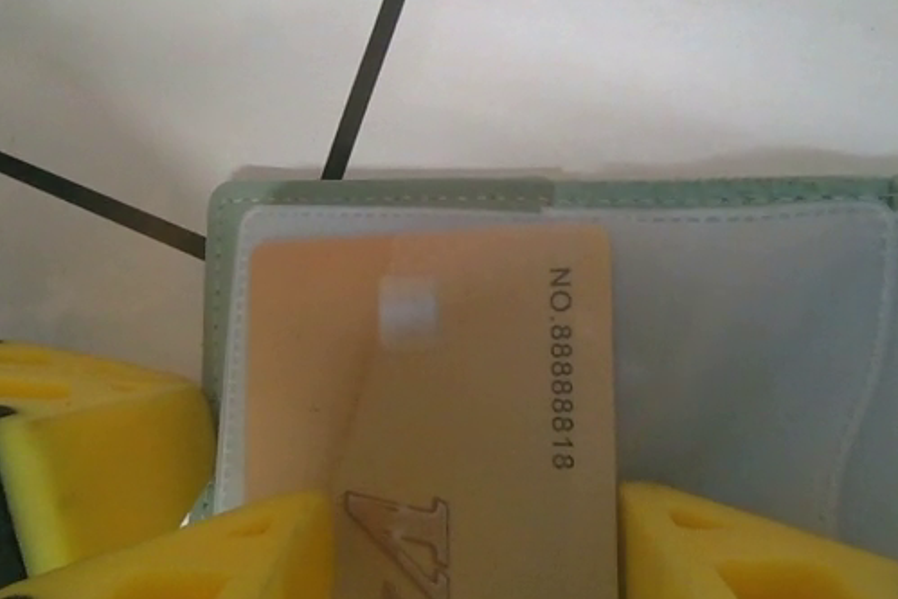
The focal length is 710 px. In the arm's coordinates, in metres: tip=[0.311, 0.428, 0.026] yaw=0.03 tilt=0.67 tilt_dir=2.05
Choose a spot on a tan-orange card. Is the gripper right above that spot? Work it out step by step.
Tan-orange card: pixel (456, 400)
Spot straight below the gripper: (468, 523)
Error right in the image ≈ -0.001 m
Error up in the image ≈ 0.016 m
Image right, in the arm's axes = (cos(yaw), sin(yaw)) = (cos(0.03), sin(0.03)) = (1.000, 0.030)
Image up, in the arm's axes = (-sin(yaw), cos(yaw)) = (-0.030, 1.000)
Move = error right × image right + error up × image up = -0.001 × (1.000, 0.030) + 0.016 × (-0.030, 1.000) = (-0.001, 0.016) m
Goal = tip + move = (0.311, 0.428) + (-0.001, 0.016) = (0.310, 0.444) m
Length of the move = √((-0.001)² + 0.016²) = 0.016 m
Lined up (within 0.02 m)? 0.016 < 0.02, so yes
